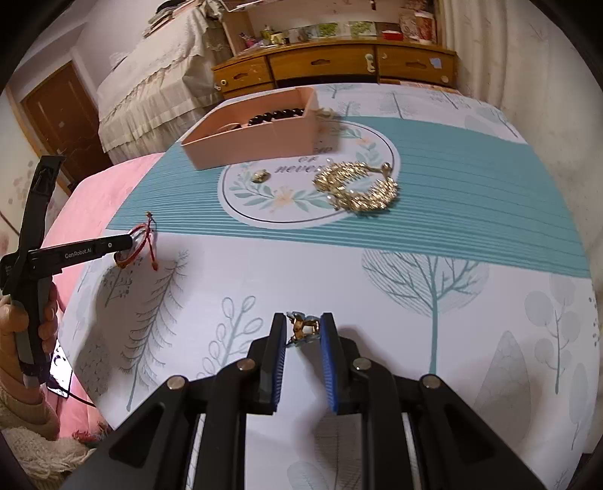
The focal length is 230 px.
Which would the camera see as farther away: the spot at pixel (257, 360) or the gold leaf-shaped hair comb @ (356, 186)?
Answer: gold leaf-shaped hair comb @ (356, 186)
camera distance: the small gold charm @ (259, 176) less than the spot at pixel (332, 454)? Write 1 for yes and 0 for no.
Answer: 0
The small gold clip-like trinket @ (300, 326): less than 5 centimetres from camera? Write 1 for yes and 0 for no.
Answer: 0
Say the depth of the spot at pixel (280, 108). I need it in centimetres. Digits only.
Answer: 30.2
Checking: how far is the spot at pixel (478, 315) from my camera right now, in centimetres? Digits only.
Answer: 11.6
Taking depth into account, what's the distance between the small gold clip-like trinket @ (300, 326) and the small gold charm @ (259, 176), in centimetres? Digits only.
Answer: 17.0
